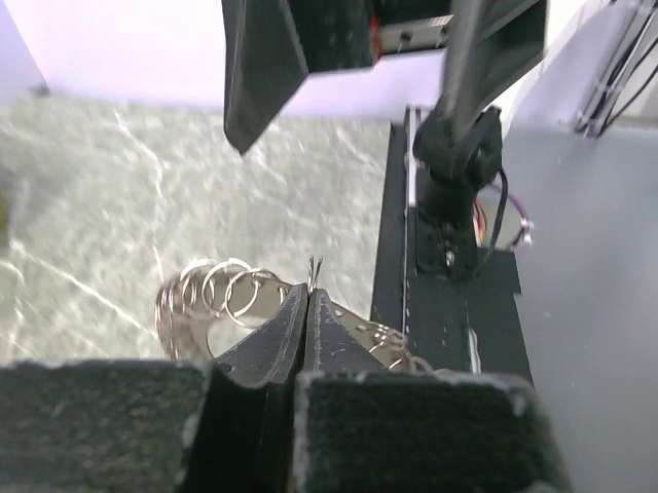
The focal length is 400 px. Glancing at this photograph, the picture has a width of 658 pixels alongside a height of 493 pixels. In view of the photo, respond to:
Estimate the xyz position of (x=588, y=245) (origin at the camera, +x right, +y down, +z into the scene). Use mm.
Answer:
(315, -4, 482)

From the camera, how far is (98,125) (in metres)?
0.676

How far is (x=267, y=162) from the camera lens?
60.3 centimetres

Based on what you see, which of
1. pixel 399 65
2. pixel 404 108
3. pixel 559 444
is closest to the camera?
pixel 559 444

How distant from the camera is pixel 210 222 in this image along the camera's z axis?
1.677 feet

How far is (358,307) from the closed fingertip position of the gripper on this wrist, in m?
0.279

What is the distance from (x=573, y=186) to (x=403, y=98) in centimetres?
31.3

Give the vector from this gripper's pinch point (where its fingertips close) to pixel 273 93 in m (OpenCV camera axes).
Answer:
(-0.019, -0.091, 0.040)

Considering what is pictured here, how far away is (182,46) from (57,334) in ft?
1.739

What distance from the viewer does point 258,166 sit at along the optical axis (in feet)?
1.951

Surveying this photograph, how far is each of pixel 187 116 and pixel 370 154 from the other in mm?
331

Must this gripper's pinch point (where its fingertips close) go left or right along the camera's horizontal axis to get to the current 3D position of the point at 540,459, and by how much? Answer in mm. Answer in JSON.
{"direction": "right", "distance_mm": 22}

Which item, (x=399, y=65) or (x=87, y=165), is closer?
(x=87, y=165)

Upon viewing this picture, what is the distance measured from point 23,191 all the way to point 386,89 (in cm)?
58.1

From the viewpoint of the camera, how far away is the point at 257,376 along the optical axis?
0.071 m

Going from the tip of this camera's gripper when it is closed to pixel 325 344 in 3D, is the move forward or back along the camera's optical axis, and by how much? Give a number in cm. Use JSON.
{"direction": "back", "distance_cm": 5.9}

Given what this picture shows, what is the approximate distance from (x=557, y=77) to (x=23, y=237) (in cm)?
80.7

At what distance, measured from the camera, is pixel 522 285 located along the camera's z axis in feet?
1.441

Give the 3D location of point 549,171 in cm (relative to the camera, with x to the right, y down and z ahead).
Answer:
(32.8, -11.5, 59.0)

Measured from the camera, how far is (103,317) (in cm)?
41.0

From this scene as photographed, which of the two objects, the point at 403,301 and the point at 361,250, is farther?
the point at 361,250

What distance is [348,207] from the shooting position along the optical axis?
53.3 cm

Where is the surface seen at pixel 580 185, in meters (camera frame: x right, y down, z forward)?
(0.358, -0.090, 0.565)

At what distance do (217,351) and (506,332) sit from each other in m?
0.283

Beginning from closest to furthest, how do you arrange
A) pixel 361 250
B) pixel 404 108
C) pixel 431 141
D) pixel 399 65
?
pixel 431 141
pixel 361 250
pixel 399 65
pixel 404 108

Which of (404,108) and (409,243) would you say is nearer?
(409,243)

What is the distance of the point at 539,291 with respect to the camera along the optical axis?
0.434 metres
